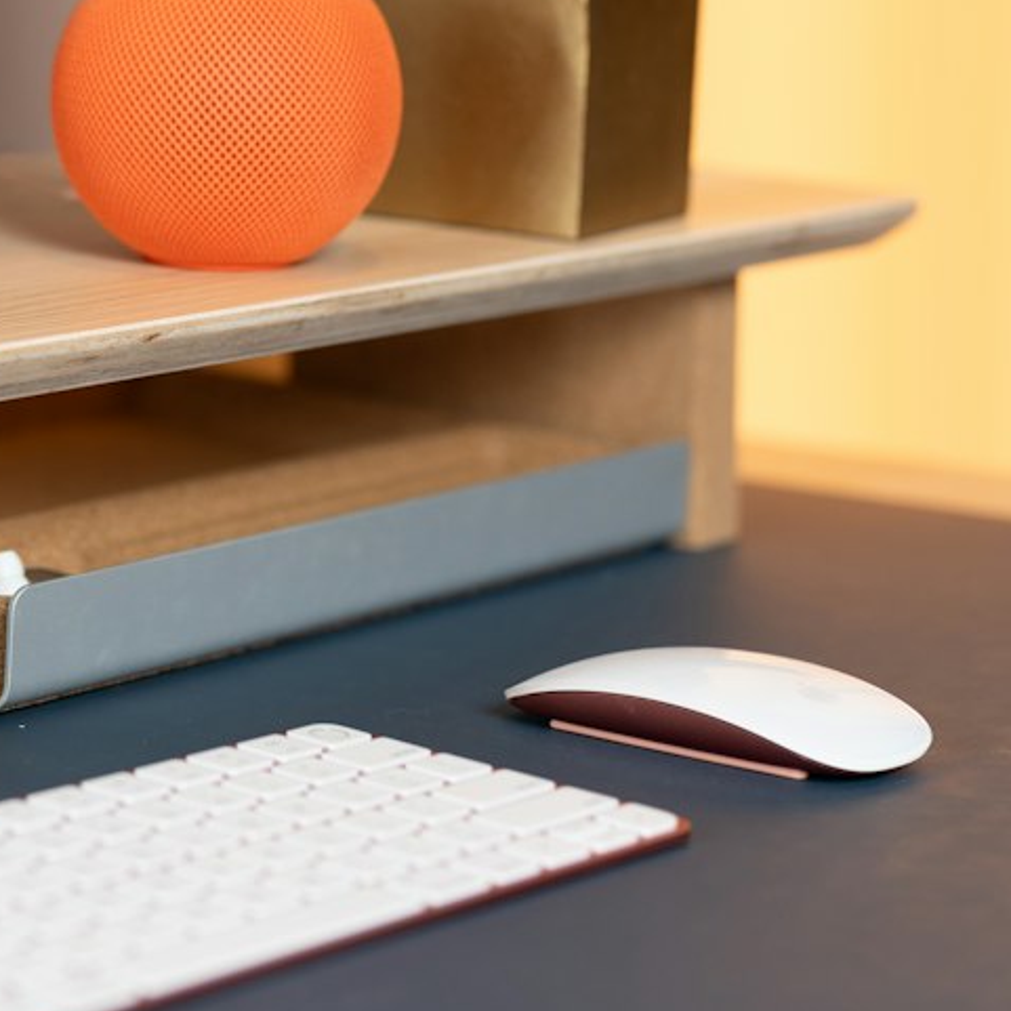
how long the white computer mouse near [728, 711] is in centimeters?
=> 10.2 centimetres
What distance separates the white computer mouse near [728, 711] from the camera in centimeters?
=> 116.9 centimetres
depth of the white keyboard near [70, 900]
Give it in centimeters.
=> 102.3 centimetres
